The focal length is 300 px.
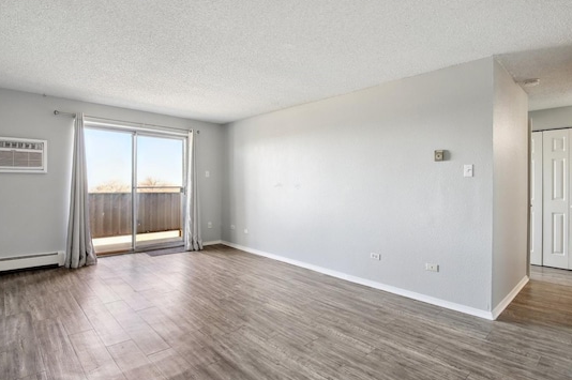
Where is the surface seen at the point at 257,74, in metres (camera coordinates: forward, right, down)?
(3.63, -0.33, -1.37)

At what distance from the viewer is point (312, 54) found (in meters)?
3.03

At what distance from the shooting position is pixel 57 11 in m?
2.39

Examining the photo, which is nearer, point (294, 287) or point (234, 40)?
point (234, 40)

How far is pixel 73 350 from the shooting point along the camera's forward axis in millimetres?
2384

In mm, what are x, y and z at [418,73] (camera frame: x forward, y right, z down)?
(3450, 1522, -1336)

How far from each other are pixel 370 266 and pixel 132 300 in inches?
113

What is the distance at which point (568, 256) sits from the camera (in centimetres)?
459

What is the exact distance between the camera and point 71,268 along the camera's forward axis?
479cm

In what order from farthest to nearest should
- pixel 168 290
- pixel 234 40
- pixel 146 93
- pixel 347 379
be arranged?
pixel 146 93, pixel 168 290, pixel 234 40, pixel 347 379

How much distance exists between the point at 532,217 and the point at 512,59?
321 centimetres

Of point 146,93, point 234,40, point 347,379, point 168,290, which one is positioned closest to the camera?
point 347,379

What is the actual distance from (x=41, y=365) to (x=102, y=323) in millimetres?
668

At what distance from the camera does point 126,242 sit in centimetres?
592

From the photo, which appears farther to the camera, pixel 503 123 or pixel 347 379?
pixel 503 123

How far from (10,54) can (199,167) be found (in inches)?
141

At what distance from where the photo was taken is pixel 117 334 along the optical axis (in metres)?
2.64

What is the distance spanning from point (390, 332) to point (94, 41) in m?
3.79

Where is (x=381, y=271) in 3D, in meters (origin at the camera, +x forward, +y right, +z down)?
(3.78, 1.22, 1.03)

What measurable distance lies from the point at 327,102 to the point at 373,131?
3.19 ft

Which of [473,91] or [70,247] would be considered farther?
[70,247]

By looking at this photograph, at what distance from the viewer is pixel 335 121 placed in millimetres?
4375

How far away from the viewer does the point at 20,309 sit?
3175mm
